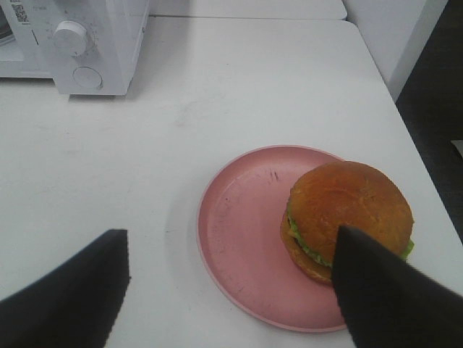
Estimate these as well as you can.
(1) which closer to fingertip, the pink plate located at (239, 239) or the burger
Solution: burger
